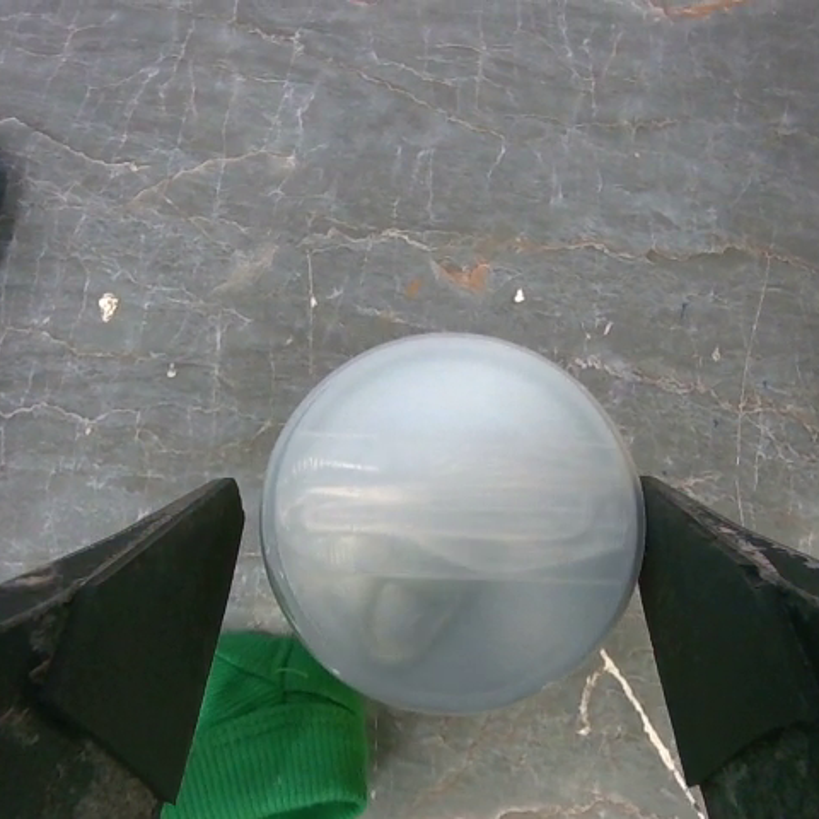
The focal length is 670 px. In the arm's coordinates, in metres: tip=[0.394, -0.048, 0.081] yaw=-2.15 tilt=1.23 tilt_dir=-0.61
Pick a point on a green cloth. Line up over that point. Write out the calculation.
Green cloth: at (278, 751)
Spot straight below the gripper: (431, 494)
Error right in the picture ≈ -0.035 m
Error up in the picture ≈ -0.055 m
Picture right, in the arm's axes = (cos(yaw), sin(yaw)) = (cos(-2.15), sin(-2.15)) = (-0.547, -0.837)
Picture up, in the arm's axes = (-sin(yaw), cos(yaw)) = (0.837, -0.547)
Move = error right × picture right + error up × picture up = -0.035 × (-0.547, -0.837) + (-0.055) × (0.837, -0.547) = (-0.027, 0.059) m
Goal = tip + move = (0.394, -0.048) + (-0.027, 0.059) = (0.367, 0.011) m
Length of the move = √((-0.027)² + 0.059²) = 0.065 m
Already lined up (within 0.02 m)? 0.065 ≥ 0.02, so no
